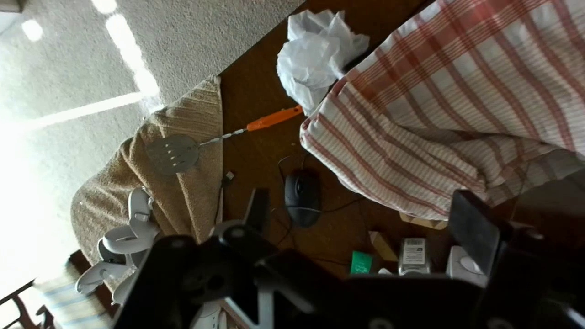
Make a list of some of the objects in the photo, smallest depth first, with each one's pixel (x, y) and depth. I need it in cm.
1. red striped cloth: [486, 98], 42.8 cm
2. white plastic bag: [317, 49], 47.1 cm
3. wooden block: [436, 225], 52.9 cm
4. black computer mouse: [302, 191], 55.0 cm
5. wooden block: [384, 249], 55.8 cm
6. green object: [361, 263], 57.5 cm
7. orange handled spatula: [172, 155], 62.9 cm
8. brown towel: [185, 203], 65.8 cm
9. white vr controller: [122, 249], 67.5 cm

